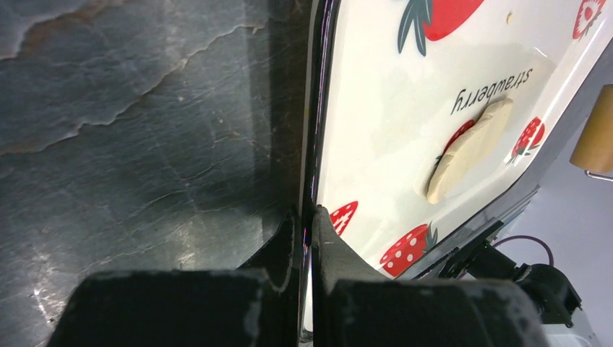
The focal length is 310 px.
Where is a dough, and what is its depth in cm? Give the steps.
Location: (476, 142)
Edge pixels: (427, 192), (512, 106)
Apparent span = sqrt((512 - 427)**2 + (192 - 106)**2) = 121 px
Real span ~ 9.9 cm
Distance from the camera = focal length * real span / apparent span = 310 * 9.9 / 121 = 25.4 cm
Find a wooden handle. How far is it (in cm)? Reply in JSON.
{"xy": [593, 155], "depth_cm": 35.3}
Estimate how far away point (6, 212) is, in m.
0.077
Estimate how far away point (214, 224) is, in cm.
12.4
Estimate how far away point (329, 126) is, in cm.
13.4
